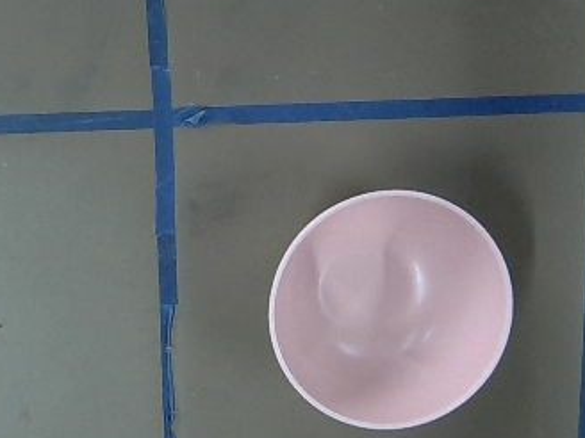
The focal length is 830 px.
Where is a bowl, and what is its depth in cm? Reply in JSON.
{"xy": [391, 294], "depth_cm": 45.1}
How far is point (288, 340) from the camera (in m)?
0.420
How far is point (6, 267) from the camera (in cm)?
44.4
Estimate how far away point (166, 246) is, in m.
0.447
